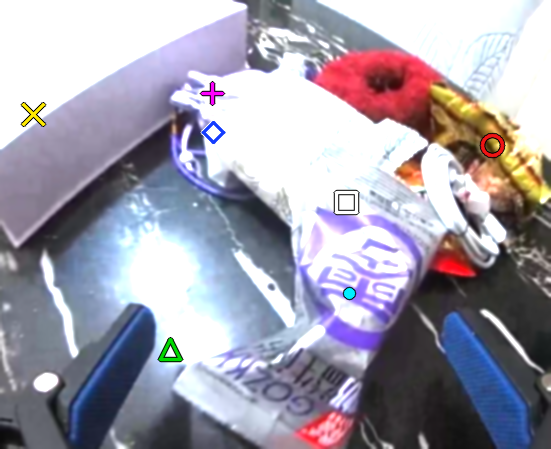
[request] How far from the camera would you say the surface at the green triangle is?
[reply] approx. 5.6 in
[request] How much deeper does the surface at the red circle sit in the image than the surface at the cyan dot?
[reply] approx. 2.2 in
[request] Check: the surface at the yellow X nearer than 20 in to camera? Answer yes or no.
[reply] yes
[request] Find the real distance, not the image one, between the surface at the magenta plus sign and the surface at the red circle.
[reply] approx. 6.5 in
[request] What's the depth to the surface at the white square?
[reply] approx. 5.4 in
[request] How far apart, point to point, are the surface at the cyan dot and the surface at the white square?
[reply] approx. 1.6 in
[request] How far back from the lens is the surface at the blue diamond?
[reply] approx. 6.8 in
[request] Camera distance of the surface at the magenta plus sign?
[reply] approx. 7.7 in
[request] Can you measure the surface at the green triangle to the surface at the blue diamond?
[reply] approx. 4.2 in
